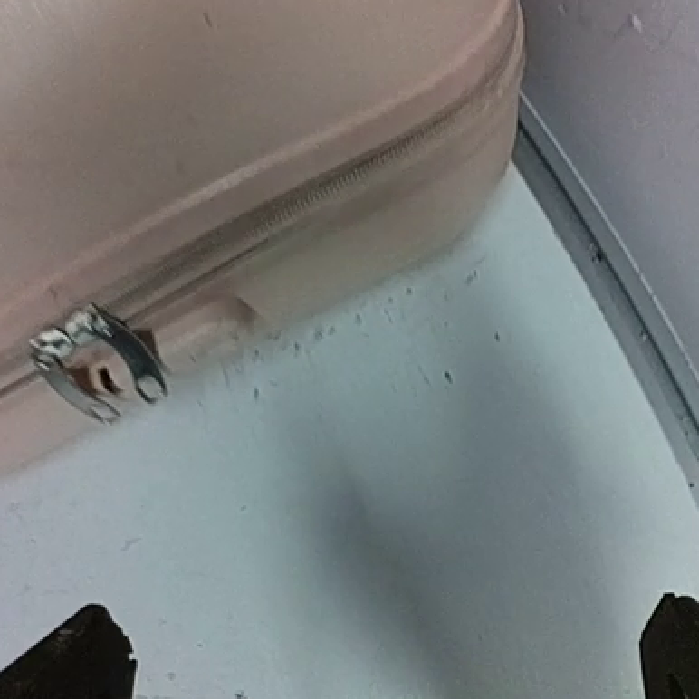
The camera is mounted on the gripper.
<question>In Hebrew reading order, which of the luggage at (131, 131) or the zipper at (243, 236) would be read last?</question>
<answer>the luggage</answer>
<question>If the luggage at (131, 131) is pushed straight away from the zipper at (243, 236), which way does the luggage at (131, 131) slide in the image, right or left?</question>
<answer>left</answer>
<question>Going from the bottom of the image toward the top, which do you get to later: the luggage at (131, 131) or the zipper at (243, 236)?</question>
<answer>the luggage</answer>
